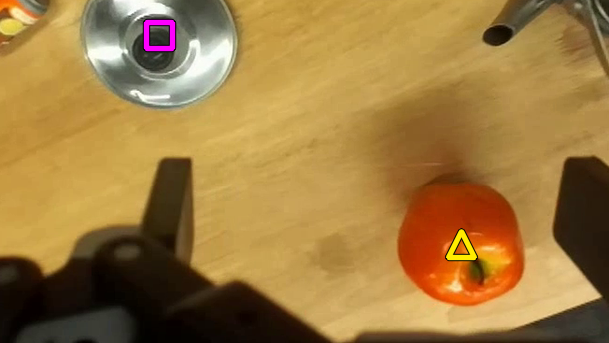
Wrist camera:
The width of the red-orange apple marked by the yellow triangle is 74 mm.
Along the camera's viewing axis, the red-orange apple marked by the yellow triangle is 403 mm out.
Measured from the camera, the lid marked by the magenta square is 400 mm away.
